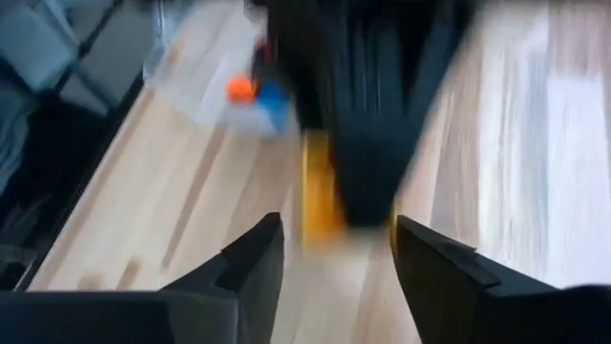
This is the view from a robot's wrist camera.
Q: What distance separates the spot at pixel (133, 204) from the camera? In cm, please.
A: about 33.5 cm
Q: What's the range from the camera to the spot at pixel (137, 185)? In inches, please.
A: about 13.5 in
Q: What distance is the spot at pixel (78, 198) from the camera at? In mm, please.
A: about 354 mm
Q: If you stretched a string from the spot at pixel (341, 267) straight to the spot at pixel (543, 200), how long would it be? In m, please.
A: about 0.176 m
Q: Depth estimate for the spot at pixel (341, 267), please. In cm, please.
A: about 26.4 cm
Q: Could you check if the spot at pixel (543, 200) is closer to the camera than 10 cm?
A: no
